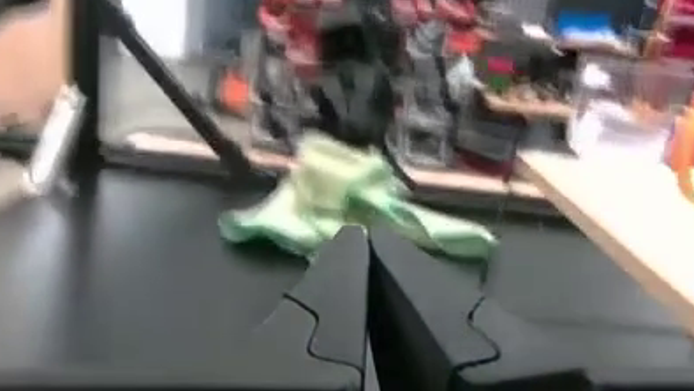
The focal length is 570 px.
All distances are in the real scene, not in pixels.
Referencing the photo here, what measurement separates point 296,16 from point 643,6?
307.0 cm

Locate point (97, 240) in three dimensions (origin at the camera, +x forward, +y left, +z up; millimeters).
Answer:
(542, 243, -44)

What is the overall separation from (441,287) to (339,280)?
14 millimetres

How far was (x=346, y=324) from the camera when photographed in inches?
2.67

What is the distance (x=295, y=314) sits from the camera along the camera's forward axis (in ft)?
0.231

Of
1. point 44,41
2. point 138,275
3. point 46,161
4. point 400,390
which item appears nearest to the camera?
point 400,390

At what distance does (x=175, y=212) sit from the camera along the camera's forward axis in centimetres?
63.3

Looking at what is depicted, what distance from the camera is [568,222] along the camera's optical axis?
0.772 m

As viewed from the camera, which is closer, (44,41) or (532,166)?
(532,166)

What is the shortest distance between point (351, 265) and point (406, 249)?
11 mm

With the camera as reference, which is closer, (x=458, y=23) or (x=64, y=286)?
(x=64, y=286)

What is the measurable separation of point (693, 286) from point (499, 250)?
1.268 ft

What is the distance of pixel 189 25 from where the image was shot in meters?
4.208

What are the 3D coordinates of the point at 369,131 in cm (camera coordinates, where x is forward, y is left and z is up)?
(55.0, -2.0, 6.3)

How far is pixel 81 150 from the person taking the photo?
74.1 cm

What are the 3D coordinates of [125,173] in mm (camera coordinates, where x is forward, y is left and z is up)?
(728, 291, 29)

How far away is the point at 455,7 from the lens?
2.316 m

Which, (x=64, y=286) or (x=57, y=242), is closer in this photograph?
(x=64, y=286)

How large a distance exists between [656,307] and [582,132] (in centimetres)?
24.8

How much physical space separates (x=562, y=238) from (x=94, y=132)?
24.33 inches

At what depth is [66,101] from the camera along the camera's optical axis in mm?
705

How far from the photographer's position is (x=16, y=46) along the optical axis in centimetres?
351.4

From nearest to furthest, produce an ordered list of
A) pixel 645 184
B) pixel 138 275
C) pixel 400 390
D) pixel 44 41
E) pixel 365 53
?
pixel 400 390, pixel 645 184, pixel 138 275, pixel 365 53, pixel 44 41
